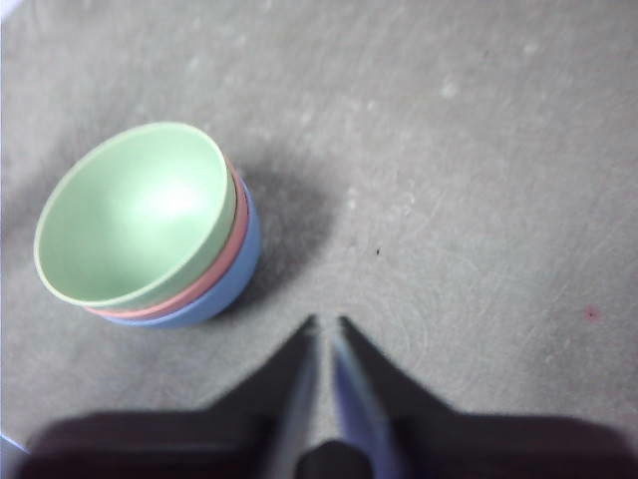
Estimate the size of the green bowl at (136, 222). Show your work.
Physical size ≈ 14.9 cm
Edges: (37, 269), (230, 172)
Size in the image = √((230 - 37)² + (269 - 172)²) = 216 px
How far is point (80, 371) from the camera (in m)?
0.392
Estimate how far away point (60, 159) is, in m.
0.535
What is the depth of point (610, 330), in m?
0.305
